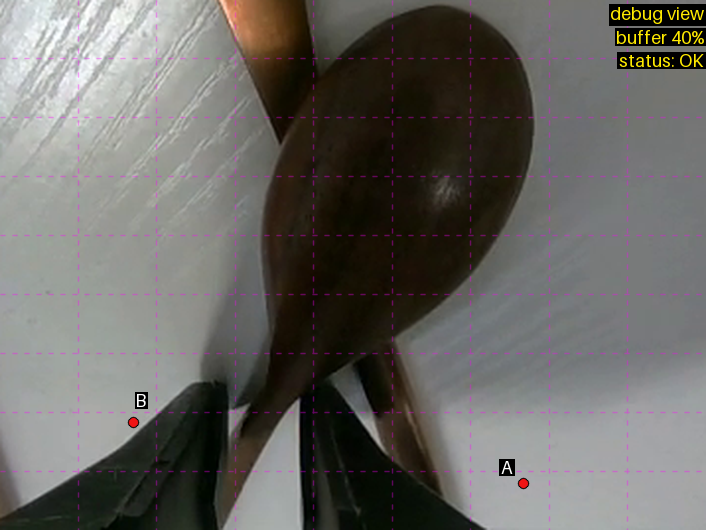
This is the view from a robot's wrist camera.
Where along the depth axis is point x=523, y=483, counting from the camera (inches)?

6.4 inches.

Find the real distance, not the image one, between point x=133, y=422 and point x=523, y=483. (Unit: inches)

3.2 inches.

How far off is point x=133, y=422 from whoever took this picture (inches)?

6.1 inches.

